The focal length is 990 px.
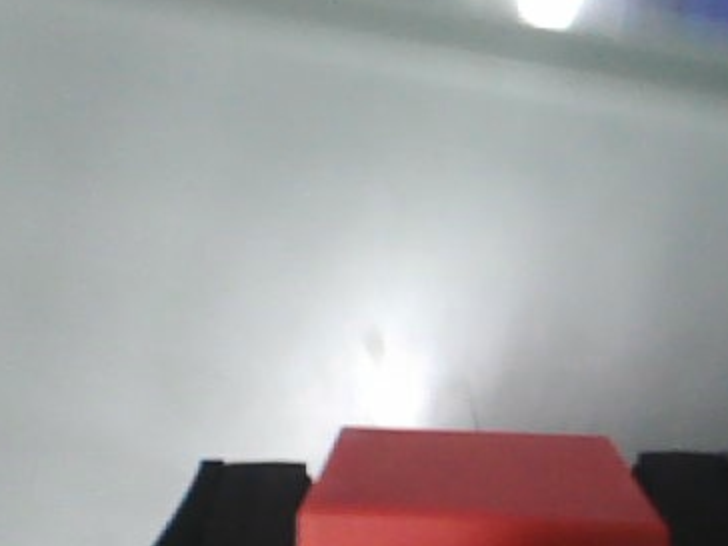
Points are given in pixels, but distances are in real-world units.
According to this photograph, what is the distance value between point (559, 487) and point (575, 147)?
14.7 cm

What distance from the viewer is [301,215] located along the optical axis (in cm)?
25.2

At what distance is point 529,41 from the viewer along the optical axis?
22.8cm

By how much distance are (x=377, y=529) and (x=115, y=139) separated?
0.654 ft

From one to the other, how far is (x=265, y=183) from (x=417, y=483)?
0.541 feet

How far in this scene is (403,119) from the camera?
0.246 meters

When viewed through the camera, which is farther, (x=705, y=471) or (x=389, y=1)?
(x=389, y=1)

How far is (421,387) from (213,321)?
0.183ft

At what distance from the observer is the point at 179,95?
0.264m

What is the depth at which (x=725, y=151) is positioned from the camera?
224 mm

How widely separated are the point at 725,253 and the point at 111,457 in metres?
0.157

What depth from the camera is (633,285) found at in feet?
0.744

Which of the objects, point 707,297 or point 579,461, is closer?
point 579,461

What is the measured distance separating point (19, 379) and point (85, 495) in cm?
3.5

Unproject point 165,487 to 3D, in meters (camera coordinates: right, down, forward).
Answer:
(-0.048, 0.052, 0.249)

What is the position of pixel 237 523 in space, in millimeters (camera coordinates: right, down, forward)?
(-12, 25, 101)

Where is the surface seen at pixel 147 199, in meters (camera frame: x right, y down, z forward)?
(-0.056, -0.019, 0.264)

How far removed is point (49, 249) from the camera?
0.882 ft

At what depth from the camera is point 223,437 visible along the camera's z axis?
0.813 ft

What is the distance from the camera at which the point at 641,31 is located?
0.217 meters

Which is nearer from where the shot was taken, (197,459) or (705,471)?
(705,471)
